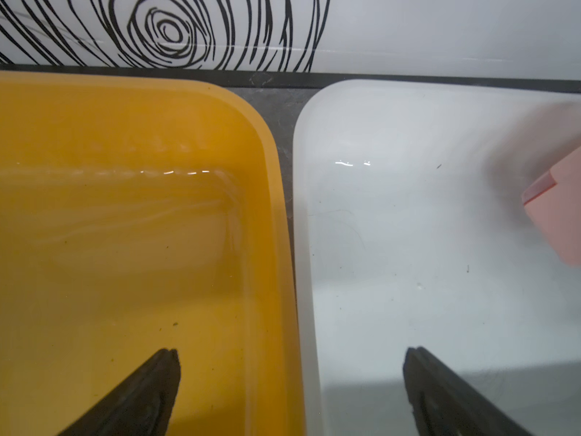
**I want to know how far the spot at pixel (263, 34) is from the camera.
a: 24.6 cm
b: 13.3 cm**
a

**I want to know how far the spot at pixel (331, 105) is from the camera.
a: 5.9 cm
b: 15.9 cm
c: 9.7 cm
d: 3.6 cm**
b

**I want to know how far the spot at pixel (308, 359) is from the camera.
a: 10.9 cm
b: 5.3 cm**
a

**I want to know how far the spot at pixel (380, 400) is from the camera.
a: 17.0 cm
b: 24.7 cm**
a

**I want to know how far the spot at pixel (90, 183) is from the camera.
a: 6.9 cm
b: 11.2 cm
c: 18.3 cm
d: 4.2 cm**
c

